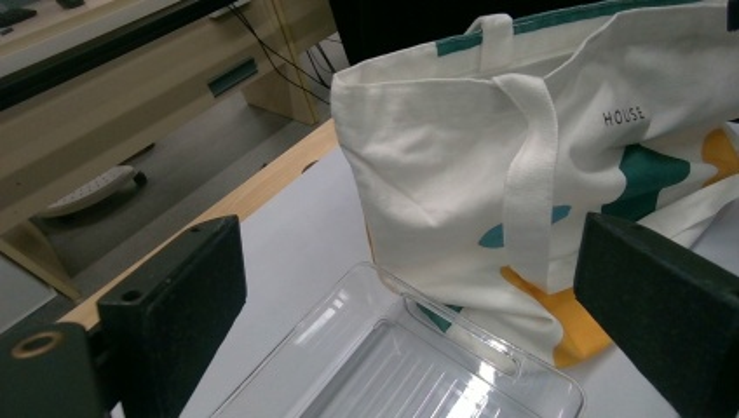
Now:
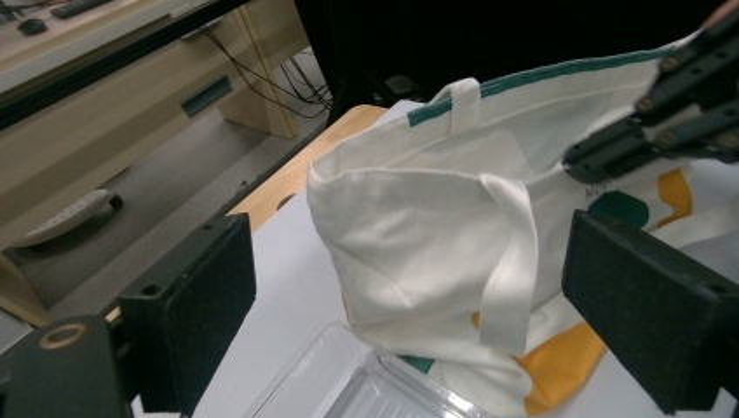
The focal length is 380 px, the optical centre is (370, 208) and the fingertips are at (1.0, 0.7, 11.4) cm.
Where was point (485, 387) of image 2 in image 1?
[513, 336]
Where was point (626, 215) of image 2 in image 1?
[665, 168]
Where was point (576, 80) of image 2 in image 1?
[617, 23]
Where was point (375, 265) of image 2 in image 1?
[397, 185]
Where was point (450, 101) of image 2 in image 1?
[480, 34]
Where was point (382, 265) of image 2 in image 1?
[404, 185]
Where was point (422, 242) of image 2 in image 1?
[443, 166]
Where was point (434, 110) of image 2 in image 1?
[464, 41]
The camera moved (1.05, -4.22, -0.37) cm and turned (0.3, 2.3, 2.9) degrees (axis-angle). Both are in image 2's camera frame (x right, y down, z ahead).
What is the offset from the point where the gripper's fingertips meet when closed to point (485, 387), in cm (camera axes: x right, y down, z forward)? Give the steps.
Same point in image 1: (513, 336)
Lens distortion: small
Without the rotation = (513, 336) rotated by (-0.3, -2.3, -2.9) degrees = (502, 329)
Parallax in y = 329 - 387 = -58 px
Pixels from centre = 329 - 208 = 121 px
Depth = (focal length × move down - pixels from centre × move ahead) / parallax = (380 × (-4.22) - 121 × (-0.37)) / (-58) = (-1603.6 - (-44.77)) / (-58) = -1558.83 / (-58) = 26.9 cm
Right of the camera = (x - centre x) × depth / focal length = (485 - 370) × 26.9 / 380 = 8.1 cm
Down from the camera = (y - centre y) × depth / focal length = (387 - 208) × 26.9 / 380 = 12.7 cm
From the fingertips = (right, down, depth) - fingertips = (8.1, 12.7, 26.9) - (1.0, 0.7, 11.4) = (7.1, 12.0, 15.5) cm
Is that point where the fingertips would close? no
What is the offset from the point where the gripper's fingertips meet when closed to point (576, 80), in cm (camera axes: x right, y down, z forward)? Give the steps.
Same point in image 1: (617, 23)
Lens distortion: small
Without the rotation = (617, 23) rotated by (-0.3, -2.3, -2.9) degrees = (586, 18)
Parallax in y = 18 - 80 = -62 px
Pixels from centre = 18 - 208 = -190 px
Depth = (focal length × move down - pixels from centre × move ahead) / parallax = (380 × (-4.22) - (-190) × (-0.37)) / (-62) = (-1603.6 - 70.3) / (-62) = -1673.9 / (-62) = 27.0 cm
Right of the camera ≈ 14.8 cm
Down from the camera ≈ -9.2 cm
From the fingertips = (right, down, depth) - fingertips = (14.8, -9.2, 27.0) - (1.0, 0.7, 11.4) = (13.8, -9.9, 15.6) cm
Is that point where the fingertips would close? no
